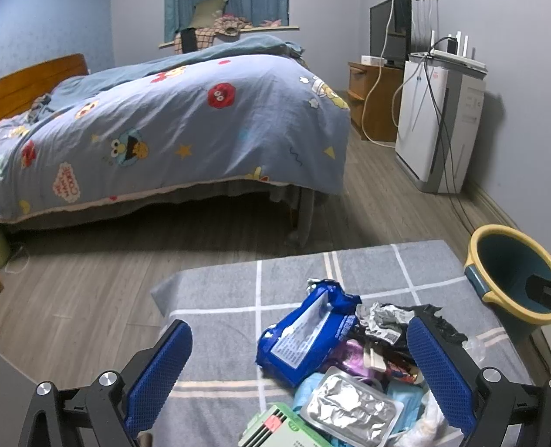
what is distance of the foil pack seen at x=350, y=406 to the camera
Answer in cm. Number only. 21.3
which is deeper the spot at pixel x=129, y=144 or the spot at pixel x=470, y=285 spot at pixel x=129, y=144
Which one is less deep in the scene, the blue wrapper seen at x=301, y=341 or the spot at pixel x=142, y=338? blue wrapper seen at x=301, y=341
